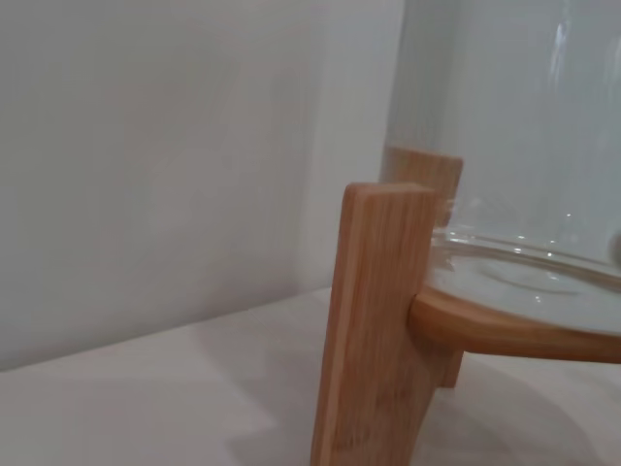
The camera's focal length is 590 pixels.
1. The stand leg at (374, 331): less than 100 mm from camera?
No
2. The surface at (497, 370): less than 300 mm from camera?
No
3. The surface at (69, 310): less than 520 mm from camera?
Yes
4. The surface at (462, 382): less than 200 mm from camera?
No
